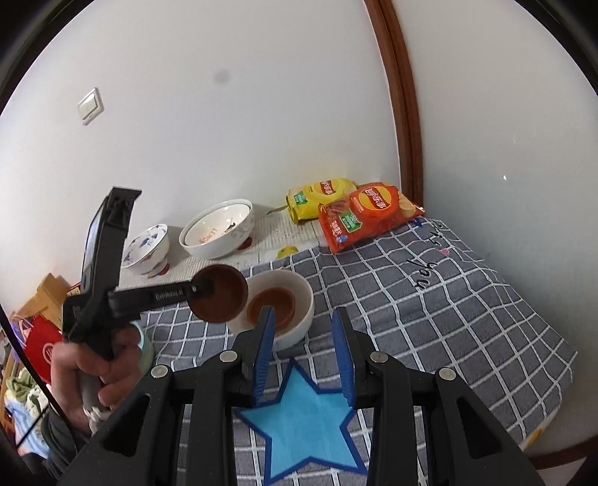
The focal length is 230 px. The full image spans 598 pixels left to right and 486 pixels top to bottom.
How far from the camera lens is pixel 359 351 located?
0.267 ft

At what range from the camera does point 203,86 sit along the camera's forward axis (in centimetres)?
41.1

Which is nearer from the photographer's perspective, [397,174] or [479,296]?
[479,296]

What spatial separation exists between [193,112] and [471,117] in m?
0.627

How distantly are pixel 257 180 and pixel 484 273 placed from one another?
55.9 cm

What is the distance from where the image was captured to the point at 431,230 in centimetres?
40.1

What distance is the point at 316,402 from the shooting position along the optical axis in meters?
0.230

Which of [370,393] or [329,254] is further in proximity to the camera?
[329,254]

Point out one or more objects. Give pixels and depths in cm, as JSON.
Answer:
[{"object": "held brown bowl", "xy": [219, 294], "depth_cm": 25.2}, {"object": "white bowl", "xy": [305, 295], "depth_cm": 30.6}]

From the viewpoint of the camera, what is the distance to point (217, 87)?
1.381 feet

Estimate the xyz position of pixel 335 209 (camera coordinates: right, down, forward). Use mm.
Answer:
(59, -85, 425)

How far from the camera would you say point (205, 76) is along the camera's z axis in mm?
395

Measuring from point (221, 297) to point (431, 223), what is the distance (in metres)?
0.408

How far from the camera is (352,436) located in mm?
187

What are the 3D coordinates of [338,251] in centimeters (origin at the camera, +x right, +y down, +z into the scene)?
(6.0, -0.7, 39.9)

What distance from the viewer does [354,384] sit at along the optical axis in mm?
69

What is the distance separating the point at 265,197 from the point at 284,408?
1.702 feet

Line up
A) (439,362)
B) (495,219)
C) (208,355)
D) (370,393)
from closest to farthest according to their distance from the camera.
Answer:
(370,393) < (439,362) < (208,355) < (495,219)
